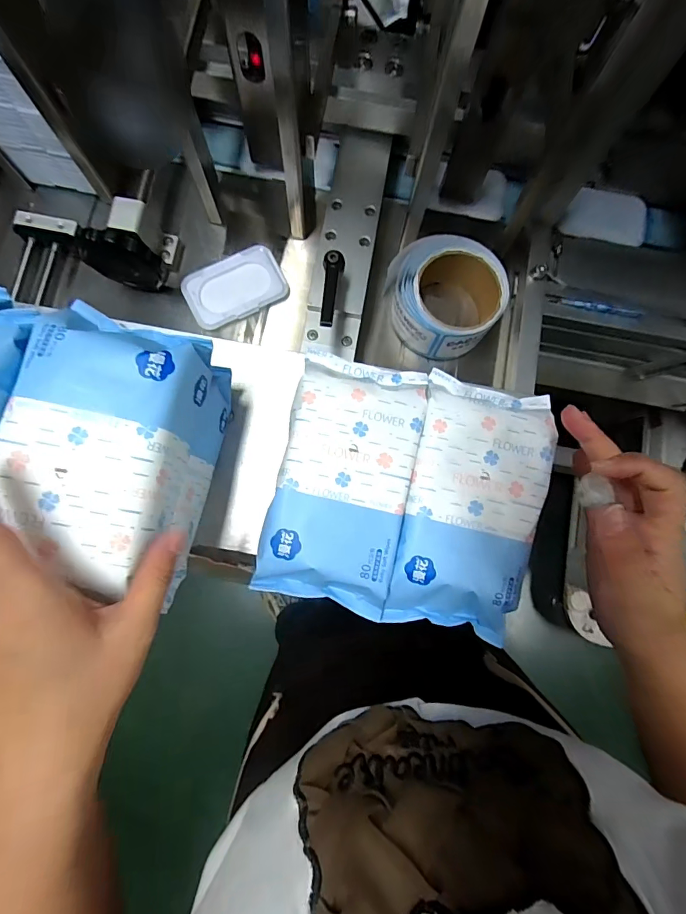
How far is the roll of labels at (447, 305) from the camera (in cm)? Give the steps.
Endpoints: (447, 234), (447, 361)
Real size ≈ 12.2 cm
Size in the image = 361 − 234 = 127 px
Focal length ≈ 430 px
Depth = focal length × real size / size in the image = 430 × 12.2 / 127 = 41.3 cm
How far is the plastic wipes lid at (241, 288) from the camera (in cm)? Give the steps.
Endpoints: (189, 308), (280, 268)
Real size ≈ 10.1 cm
Size in the image = √((280 − 189)² + (308 − 268)²) = 99 px
Depth = focal length × real size / size in the image = 430 × 10.1 / 99 = 43.9 cm
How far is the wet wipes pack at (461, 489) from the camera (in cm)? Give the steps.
Endpoints: (492, 389), (449, 626)
Real size ≈ 18.2 cm
Size in the image = √((492 − 449)² + (626 − 389)²) = 241 px
Depth = focal length × real size / size in the image = 430 × 18.2 / 241 = 32.5 cm
